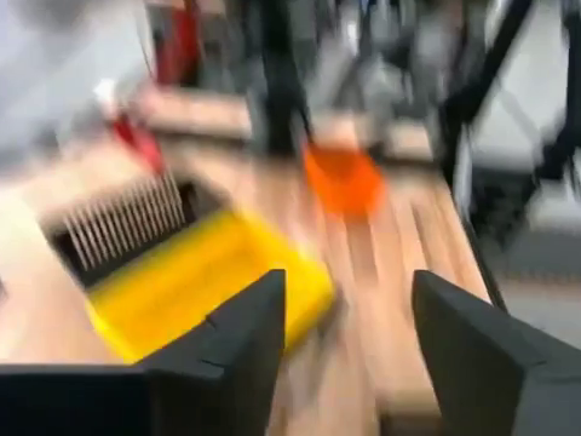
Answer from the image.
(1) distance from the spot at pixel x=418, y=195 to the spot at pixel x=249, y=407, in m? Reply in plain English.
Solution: From the spot at pixel x=418, y=195 to the spot at pixel x=249, y=407 it is 0.782 m.
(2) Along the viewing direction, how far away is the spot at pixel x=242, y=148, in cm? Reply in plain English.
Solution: The camera is separated from the spot at pixel x=242, y=148 by 82.6 cm.
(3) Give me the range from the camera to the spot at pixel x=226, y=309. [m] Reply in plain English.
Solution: In this image, the depth of the spot at pixel x=226, y=309 is roughly 0.079 m.
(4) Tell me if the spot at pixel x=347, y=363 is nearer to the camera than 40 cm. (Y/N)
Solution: N
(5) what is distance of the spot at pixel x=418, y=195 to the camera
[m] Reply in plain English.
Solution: In this image, the depth of the spot at pixel x=418, y=195 is roughly 0.796 m.
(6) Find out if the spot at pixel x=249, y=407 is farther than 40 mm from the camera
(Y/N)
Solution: Y
